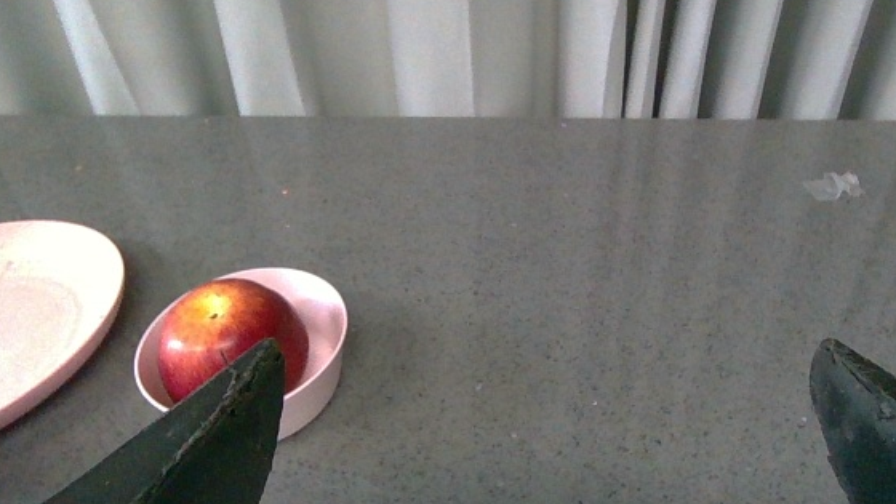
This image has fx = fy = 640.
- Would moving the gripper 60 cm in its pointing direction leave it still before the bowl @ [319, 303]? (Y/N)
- N
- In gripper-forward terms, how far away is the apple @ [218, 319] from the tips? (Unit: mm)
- 186 mm
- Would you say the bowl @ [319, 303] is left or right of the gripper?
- Left
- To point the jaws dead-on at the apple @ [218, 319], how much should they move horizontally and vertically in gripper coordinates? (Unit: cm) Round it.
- 15 cm to the left, then 15 cm down
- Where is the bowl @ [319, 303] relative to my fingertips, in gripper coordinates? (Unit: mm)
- 122 mm to the left, then 185 mm down, then 250 mm forward
